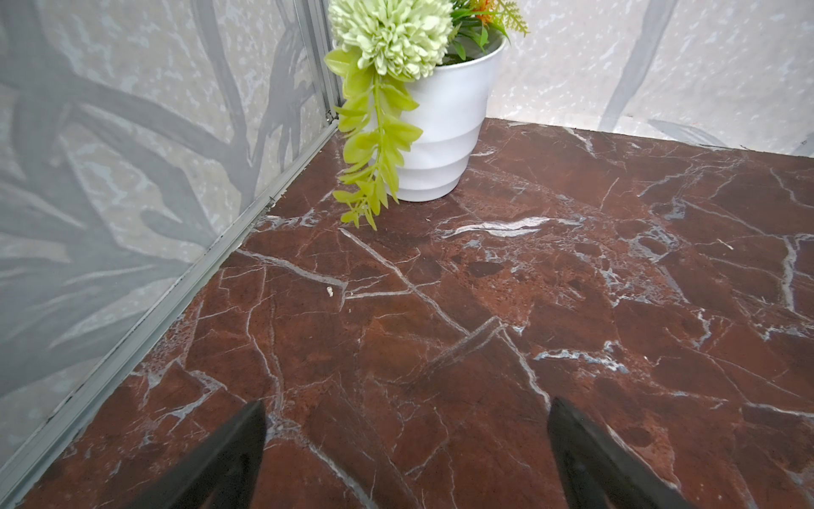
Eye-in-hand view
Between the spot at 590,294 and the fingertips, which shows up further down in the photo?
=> The fingertips
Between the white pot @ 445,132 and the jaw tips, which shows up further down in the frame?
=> The jaw tips
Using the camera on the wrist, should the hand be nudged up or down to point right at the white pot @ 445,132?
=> Up
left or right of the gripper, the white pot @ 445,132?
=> Right
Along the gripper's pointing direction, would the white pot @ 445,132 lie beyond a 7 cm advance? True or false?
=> True
